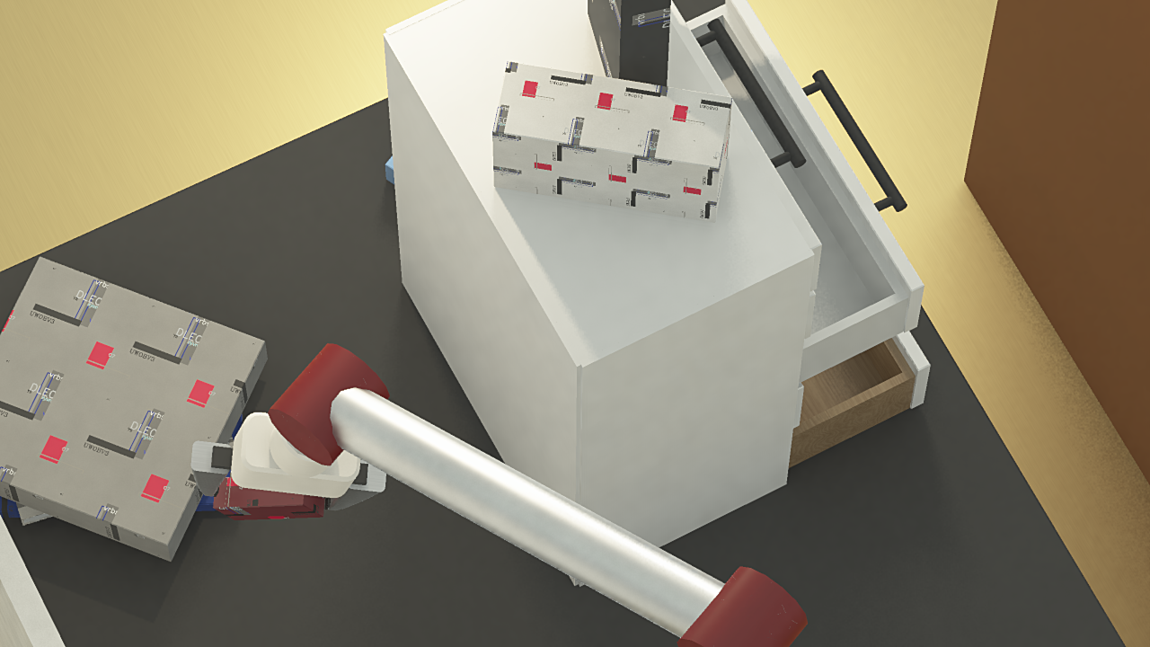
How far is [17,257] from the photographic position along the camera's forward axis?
4.706 meters

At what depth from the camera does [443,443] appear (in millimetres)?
3190

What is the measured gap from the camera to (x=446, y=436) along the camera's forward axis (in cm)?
320.0

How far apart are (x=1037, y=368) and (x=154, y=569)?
1.276 meters

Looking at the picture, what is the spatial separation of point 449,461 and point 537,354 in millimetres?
249

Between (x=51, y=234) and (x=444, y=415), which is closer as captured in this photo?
(x=444, y=415)

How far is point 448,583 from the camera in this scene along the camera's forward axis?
3703mm

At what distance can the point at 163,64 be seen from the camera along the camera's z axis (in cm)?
480.2

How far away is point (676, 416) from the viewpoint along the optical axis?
3.473 meters

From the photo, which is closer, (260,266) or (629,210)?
(629,210)

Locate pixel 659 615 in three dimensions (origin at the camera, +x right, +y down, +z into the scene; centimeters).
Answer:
(5.8, 20.1, 305.4)

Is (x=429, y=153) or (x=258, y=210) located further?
(x=258, y=210)

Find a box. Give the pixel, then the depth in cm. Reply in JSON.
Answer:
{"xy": [265, 503], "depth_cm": 353.2}

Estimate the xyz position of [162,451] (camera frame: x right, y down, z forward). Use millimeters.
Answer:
(-343, 107, 3681)

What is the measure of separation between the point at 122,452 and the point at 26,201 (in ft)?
3.606

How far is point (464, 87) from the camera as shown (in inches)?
133.28

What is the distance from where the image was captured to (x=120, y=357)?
3.716 meters

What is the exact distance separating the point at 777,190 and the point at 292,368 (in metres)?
0.597
